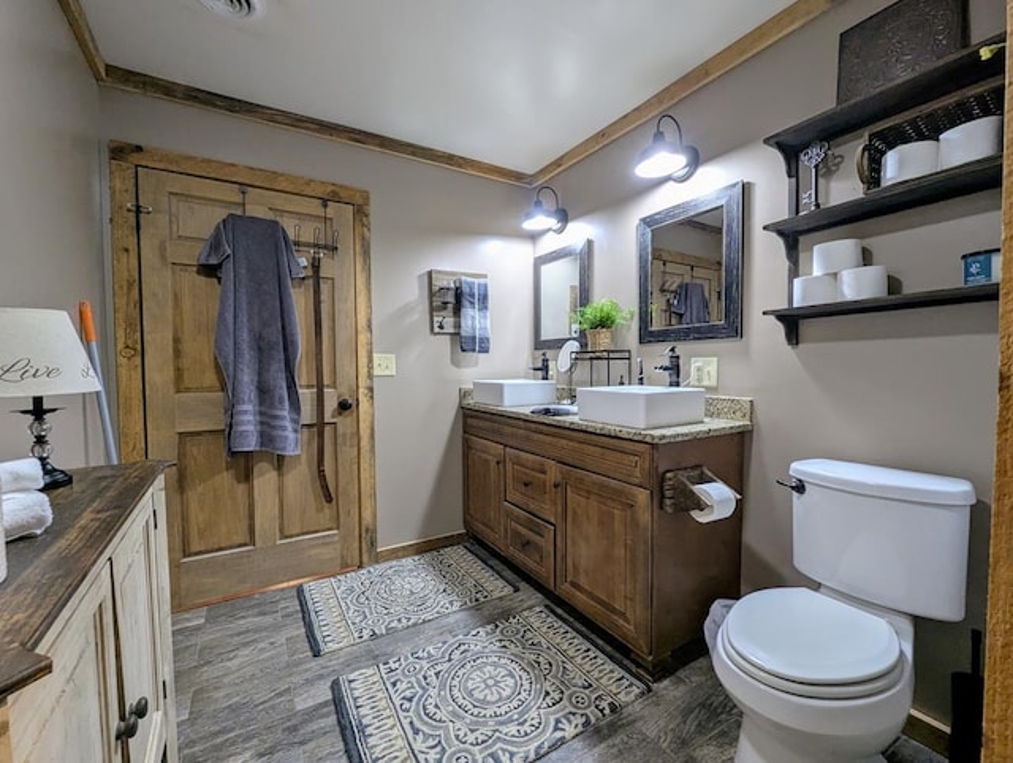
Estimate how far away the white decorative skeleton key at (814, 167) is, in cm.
154.8
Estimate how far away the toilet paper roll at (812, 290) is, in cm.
151.0
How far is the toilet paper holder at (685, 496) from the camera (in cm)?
156.2
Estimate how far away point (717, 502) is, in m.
1.506
